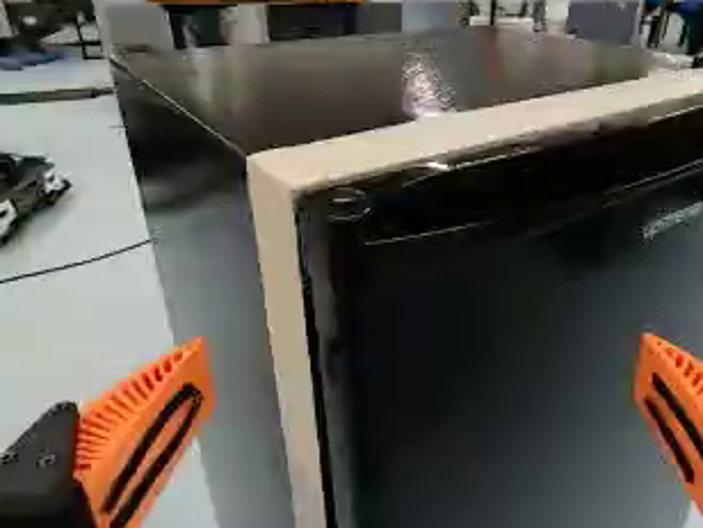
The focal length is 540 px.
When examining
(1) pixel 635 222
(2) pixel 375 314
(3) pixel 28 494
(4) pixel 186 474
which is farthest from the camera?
(4) pixel 186 474

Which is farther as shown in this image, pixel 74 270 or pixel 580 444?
pixel 74 270

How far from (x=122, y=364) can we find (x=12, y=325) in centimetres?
39.0

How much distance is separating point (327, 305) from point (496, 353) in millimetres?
101

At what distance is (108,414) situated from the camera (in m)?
0.148

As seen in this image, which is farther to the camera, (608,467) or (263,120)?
(608,467)

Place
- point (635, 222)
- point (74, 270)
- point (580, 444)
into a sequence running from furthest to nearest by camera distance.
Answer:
point (74, 270), point (580, 444), point (635, 222)

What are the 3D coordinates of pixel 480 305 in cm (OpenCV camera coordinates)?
(6.1, 2.0, 25.2)

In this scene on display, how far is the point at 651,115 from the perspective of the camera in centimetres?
29.6

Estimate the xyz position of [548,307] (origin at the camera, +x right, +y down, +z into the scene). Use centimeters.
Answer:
(10.5, 2.4, 28.1)

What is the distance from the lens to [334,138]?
0.267 m

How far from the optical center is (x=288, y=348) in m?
0.281

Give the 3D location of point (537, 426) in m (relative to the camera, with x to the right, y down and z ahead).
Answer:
(0.113, 0.099, 0.325)

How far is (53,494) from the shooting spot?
0.120 meters

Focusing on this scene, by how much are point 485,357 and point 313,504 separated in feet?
0.444

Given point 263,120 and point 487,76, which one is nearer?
point 263,120

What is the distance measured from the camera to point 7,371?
4.558 ft

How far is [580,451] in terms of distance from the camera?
14.78 inches

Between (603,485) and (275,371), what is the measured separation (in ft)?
0.975

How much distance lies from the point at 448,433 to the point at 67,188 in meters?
2.501

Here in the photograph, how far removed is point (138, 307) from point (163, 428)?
5.032 ft

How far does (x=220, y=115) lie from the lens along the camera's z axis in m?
0.312

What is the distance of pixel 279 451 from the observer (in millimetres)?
358
